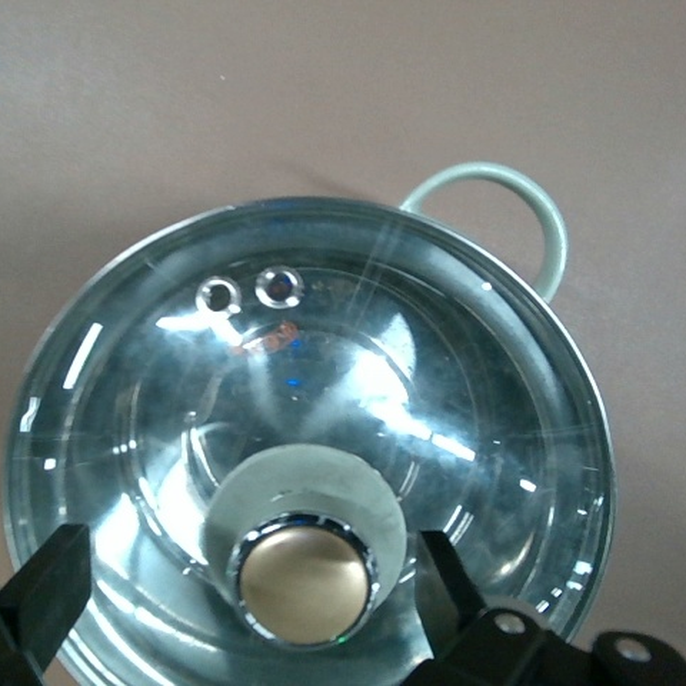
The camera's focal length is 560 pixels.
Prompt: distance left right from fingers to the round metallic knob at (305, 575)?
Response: right by 0.6 inches

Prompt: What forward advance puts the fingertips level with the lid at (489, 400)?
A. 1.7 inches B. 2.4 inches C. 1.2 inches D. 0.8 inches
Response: B. 2.4 inches

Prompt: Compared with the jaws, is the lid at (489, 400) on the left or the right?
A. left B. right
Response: B. right

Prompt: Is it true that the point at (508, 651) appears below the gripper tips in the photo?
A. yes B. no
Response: A. yes

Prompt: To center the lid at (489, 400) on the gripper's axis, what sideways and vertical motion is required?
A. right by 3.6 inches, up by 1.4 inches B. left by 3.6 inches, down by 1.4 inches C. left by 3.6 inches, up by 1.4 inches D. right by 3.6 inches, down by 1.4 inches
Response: A. right by 3.6 inches, up by 1.4 inches

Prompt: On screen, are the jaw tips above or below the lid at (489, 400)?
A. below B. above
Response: A. below

